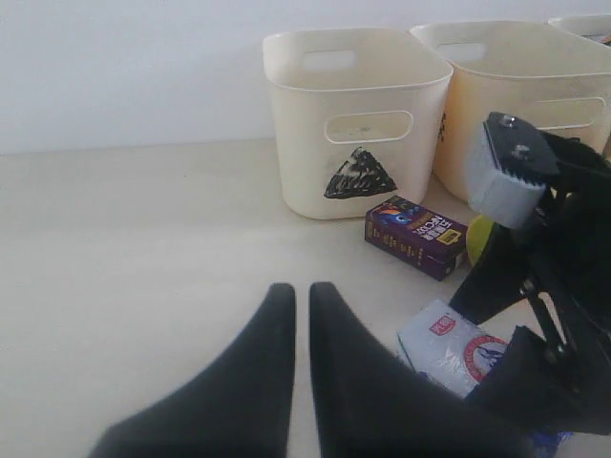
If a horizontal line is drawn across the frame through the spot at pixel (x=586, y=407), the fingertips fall above it.
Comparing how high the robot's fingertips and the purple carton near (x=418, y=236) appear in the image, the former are lower.
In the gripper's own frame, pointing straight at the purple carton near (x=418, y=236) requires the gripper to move down.
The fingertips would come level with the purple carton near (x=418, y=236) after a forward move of 10.5 inches.
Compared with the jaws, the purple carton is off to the right.
